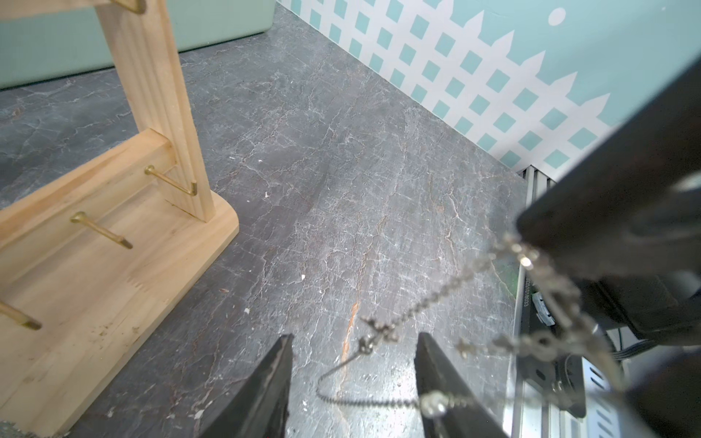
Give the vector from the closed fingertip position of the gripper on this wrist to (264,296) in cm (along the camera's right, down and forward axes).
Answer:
(-7.7, 1.7, 11.6)

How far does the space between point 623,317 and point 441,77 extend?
1.515 ft

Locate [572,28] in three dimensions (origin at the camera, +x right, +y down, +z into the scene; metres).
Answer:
(0.344, -0.270, 0.382)

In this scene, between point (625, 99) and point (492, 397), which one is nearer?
point (492, 397)

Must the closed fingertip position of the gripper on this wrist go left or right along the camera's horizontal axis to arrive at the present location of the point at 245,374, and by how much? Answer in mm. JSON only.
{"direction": "left", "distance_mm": 79}

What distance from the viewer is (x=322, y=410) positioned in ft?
0.60

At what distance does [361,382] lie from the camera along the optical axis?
0.20 metres

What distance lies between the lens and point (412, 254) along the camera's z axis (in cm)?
28.8

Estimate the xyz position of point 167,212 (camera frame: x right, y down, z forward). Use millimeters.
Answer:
(-160, 0, 210)

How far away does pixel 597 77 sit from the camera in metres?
0.40

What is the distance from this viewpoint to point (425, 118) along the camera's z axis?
0.48m

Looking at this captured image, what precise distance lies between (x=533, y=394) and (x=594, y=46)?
0.48m

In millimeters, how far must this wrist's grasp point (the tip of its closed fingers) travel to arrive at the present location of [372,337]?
140

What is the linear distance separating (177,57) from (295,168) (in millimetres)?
179

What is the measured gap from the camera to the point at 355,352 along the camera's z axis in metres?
0.21

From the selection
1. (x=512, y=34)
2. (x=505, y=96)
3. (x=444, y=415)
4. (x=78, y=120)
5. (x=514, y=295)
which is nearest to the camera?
(x=444, y=415)

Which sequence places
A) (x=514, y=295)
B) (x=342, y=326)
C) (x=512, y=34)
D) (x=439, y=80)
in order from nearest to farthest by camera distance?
(x=342, y=326) < (x=514, y=295) < (x=512, y=34) < (x=439, y=80)

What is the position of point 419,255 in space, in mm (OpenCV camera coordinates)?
(79, 47, 291)

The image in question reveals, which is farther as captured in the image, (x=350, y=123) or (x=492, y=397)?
(x=350, y=123)

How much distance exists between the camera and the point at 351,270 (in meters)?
0.25

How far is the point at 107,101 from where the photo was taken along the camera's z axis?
0.862 feet

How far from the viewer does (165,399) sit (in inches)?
6.26

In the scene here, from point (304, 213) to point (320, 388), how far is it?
15.3 cm

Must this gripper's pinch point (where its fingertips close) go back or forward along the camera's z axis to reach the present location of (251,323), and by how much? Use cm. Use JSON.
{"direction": "forward", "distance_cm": 10.2}

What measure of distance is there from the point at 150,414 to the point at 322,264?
0.15m

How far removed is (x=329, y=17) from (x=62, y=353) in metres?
0.67
